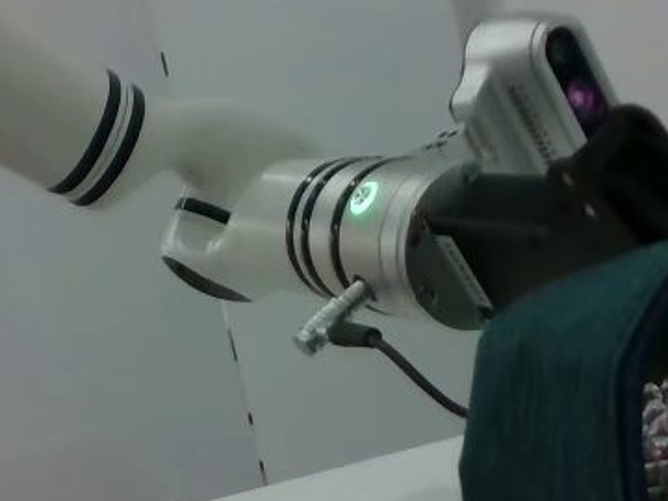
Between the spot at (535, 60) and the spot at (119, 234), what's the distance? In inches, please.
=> I get 45.1 in.
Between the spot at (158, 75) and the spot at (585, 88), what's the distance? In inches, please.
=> I get 43.7 in.
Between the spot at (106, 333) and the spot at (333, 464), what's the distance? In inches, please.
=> I get 14.3 in.
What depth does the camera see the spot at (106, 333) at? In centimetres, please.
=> It's about 152.0 cm away.
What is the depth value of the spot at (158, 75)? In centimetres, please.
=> 147.9 cm.
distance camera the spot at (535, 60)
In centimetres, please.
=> Depth: 42.5 cm.
